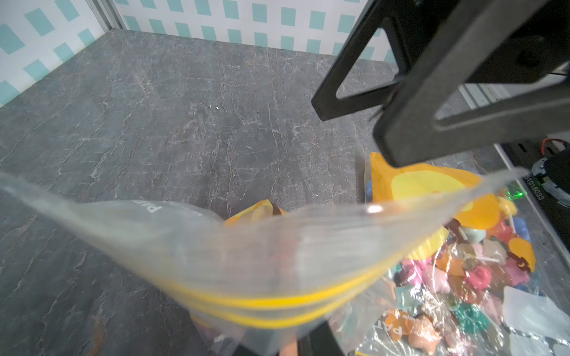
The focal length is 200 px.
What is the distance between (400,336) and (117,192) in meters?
0.300

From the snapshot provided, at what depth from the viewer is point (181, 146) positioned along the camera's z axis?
0.257m

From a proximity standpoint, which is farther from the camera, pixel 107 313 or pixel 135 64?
pixel 135 64

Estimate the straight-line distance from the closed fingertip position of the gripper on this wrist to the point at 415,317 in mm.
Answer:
137

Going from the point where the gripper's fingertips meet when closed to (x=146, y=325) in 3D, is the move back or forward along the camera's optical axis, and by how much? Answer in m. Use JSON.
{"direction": "forward", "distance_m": 0.061}

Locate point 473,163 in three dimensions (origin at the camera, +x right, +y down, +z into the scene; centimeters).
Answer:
(25.3, -1.1, 27.2)

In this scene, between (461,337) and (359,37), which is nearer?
(359,37)

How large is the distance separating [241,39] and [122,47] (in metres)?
0.231

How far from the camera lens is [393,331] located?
16.1 cm

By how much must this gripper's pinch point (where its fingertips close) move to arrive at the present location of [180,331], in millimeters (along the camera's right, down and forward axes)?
(-84, 66, 60)

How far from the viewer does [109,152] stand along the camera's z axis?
244 mm

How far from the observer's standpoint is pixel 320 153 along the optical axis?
26.6 centimetres

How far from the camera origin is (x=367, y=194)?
225 mm

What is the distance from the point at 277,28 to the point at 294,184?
36.3cm

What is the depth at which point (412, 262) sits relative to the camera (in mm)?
178

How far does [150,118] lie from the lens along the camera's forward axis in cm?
28.1

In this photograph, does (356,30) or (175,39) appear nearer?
(356,30)

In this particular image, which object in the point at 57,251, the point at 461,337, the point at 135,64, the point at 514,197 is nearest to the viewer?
the point at 461,337

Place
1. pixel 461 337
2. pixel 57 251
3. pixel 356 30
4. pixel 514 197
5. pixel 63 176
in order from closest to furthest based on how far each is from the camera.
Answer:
pixel 356 30 < pixel 461 337 < pixel 57 251 < pixel 63 176 < pixel 514 197

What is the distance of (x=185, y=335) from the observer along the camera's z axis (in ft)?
0.505

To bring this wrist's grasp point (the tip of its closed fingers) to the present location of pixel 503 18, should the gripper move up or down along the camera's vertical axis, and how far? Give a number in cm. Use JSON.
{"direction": "up", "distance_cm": 8.6}

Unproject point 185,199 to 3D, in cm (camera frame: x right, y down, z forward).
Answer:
(-11.1, 2.8, 21.6)

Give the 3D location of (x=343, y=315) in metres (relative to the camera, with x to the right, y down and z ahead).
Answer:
(0.036, 0.086, 0.128)

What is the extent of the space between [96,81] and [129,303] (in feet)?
1.103

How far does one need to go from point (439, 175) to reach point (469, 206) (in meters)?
0.038

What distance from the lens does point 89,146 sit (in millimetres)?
247

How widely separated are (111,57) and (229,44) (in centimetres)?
21.1
